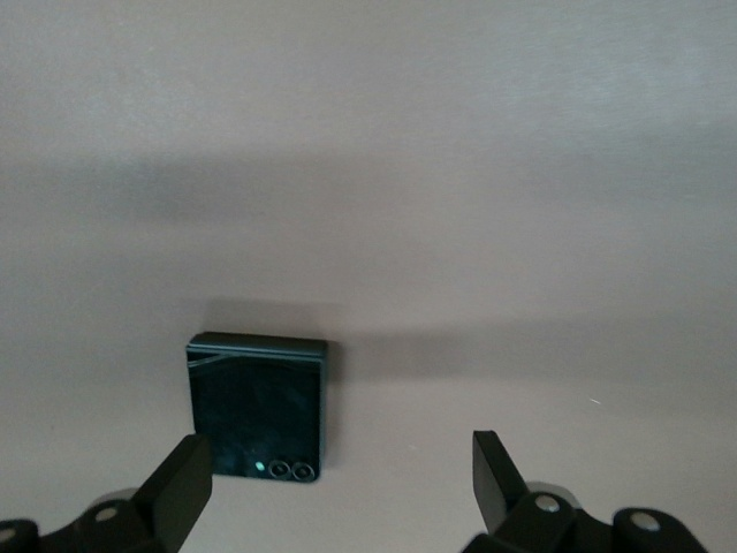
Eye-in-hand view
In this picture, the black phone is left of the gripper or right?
left
